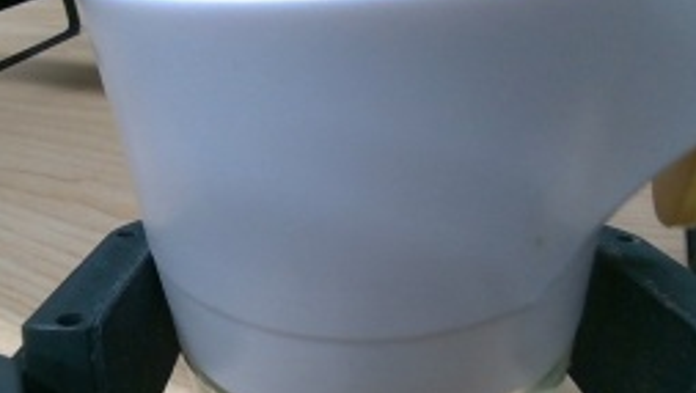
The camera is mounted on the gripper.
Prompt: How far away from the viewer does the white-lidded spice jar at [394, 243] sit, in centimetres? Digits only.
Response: 5.3

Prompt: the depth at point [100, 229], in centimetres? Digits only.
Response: 22.9

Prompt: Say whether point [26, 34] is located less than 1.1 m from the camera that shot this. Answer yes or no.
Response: Yes

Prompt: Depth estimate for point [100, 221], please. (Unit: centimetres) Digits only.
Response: 23.4

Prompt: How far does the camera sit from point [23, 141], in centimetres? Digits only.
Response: 29.5

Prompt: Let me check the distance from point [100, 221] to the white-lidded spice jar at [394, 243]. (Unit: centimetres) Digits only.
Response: 20.9

